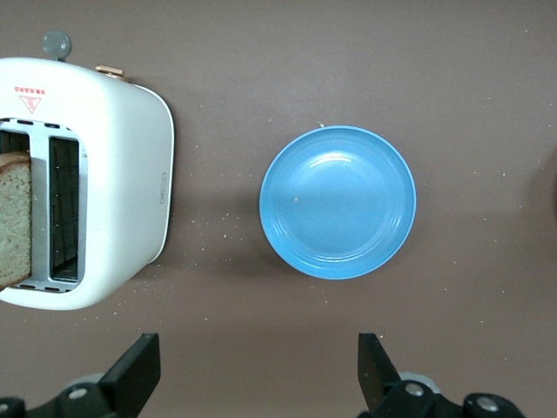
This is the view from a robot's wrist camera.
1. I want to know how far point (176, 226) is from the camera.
The range from the camera to point (176, 226) is 45.8 cm.
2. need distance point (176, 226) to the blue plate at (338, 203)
The Euclidean distance from point (176, 226) to the blue plate at (338, 203) measures 22.2 cm.
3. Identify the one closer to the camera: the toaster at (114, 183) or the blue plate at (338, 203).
The toaster at (114, 183) and the blue plate at (338, 203) differ in depth, and the closer of them is the toaster.
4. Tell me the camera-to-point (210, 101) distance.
The range from the camera to point (210, 101) is 42.6 cm.
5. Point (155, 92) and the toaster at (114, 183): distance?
The vector from point (155, 92) to the toaster at (114, 183) has a length of 18.4 cm.
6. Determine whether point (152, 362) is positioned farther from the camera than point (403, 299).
No
